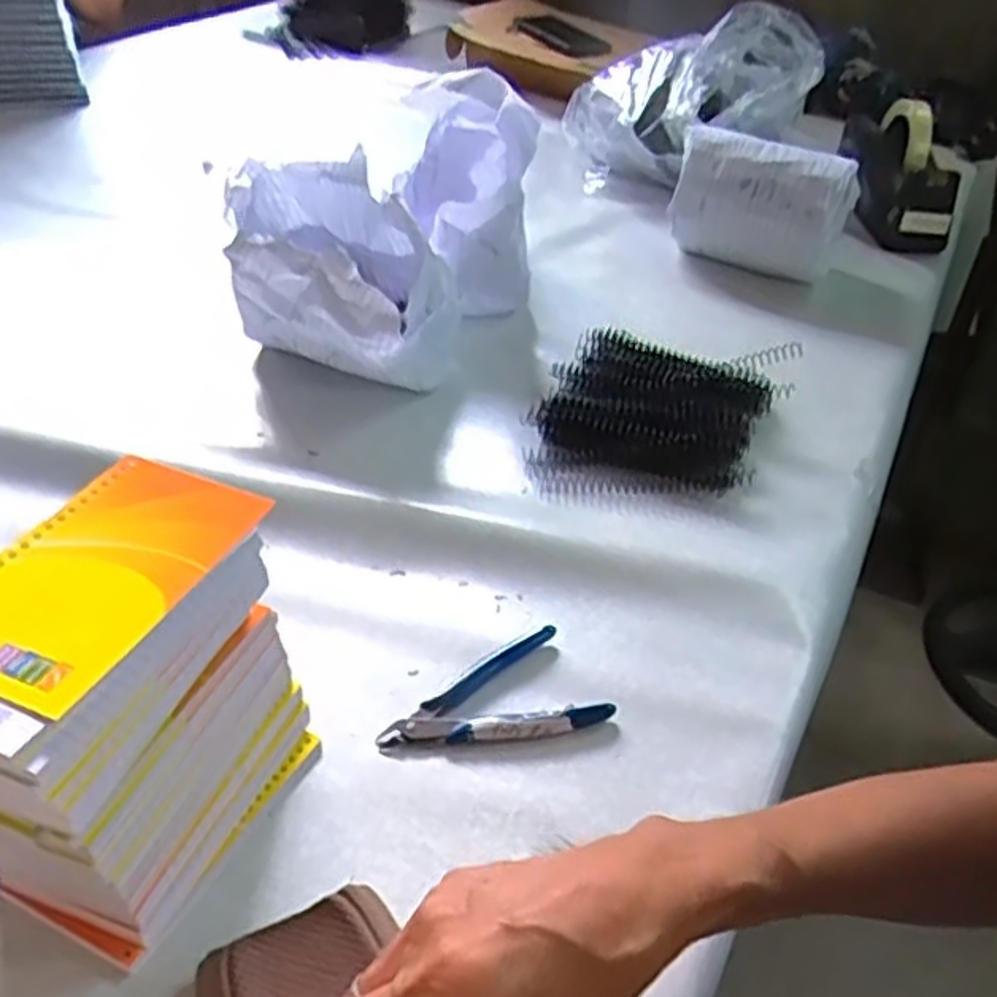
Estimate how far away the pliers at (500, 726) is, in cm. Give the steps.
Edge pixels: (376, 745), (615, 706)
Actual span across the view ≈ 13.3 cm
Apparent span = √((615 − 376)² + (745 − 706)²) = 242 px
Focal length ≈ 880 px
Depth = focal length × actual span ÷ apparent span = 880 × 13.3 ÷ 242 = 48.4 cm
